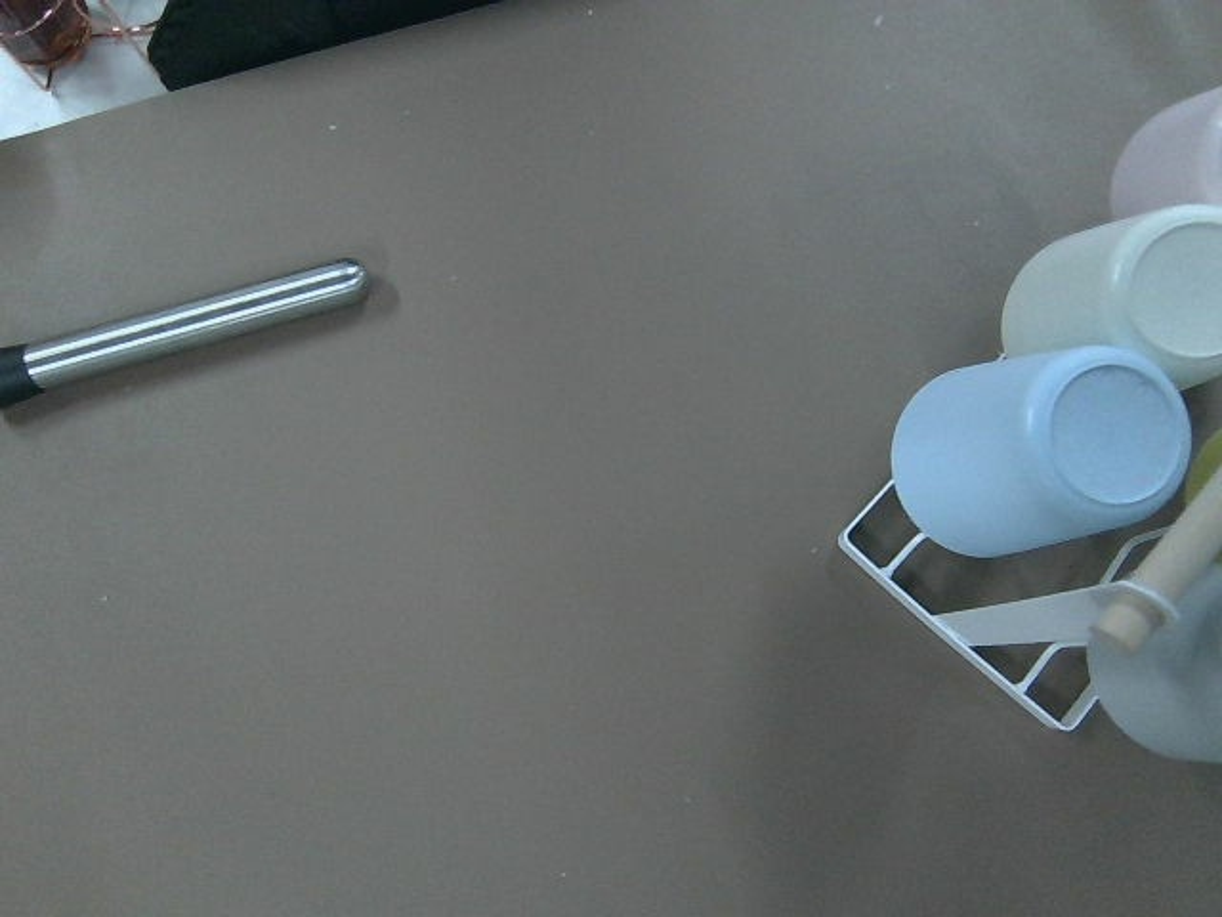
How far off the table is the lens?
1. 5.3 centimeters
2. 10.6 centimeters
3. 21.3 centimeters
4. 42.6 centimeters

4.

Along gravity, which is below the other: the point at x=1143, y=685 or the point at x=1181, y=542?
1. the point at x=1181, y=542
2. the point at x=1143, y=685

2.

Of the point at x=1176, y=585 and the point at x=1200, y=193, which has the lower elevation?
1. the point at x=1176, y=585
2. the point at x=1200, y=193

2.

